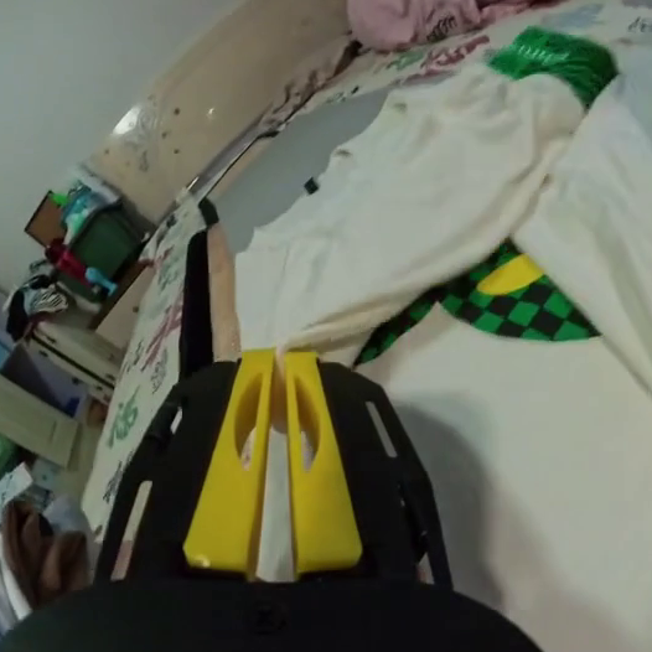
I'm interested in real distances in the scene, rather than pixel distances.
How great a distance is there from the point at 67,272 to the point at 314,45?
2934 millimetres

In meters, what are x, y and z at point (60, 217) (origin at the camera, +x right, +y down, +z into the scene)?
(-2.407, -1.049, 2.512)

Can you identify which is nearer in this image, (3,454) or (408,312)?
(408,312)

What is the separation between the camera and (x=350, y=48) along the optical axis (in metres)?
1.94

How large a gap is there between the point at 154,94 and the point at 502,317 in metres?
3.38

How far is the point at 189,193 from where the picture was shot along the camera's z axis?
8.568 ft

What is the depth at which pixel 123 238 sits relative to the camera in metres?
2.50

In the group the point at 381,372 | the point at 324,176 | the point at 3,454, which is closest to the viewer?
the point at 381,372

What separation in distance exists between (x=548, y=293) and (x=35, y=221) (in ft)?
12.43

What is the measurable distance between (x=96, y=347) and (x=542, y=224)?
3.29 m

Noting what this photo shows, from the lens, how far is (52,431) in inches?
102.79

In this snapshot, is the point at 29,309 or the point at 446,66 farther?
the point at 29,309

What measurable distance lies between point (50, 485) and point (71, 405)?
119.1 cm

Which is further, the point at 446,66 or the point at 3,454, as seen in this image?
the point at 3,454

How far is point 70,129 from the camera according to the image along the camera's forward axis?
233.0cm

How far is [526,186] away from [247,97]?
3131 mm

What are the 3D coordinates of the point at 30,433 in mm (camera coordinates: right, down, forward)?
(-2703, 976, 2349)

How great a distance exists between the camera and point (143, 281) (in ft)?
7.62

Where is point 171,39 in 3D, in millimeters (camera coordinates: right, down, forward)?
(-1241, -2550, 2243)

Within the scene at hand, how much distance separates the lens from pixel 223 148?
279.9 centimetres

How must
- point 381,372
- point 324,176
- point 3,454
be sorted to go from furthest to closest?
point 3,454 → point 324,176 → point 381,372

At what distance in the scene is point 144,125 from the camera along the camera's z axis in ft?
8.28

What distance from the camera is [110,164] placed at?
8.466 ft
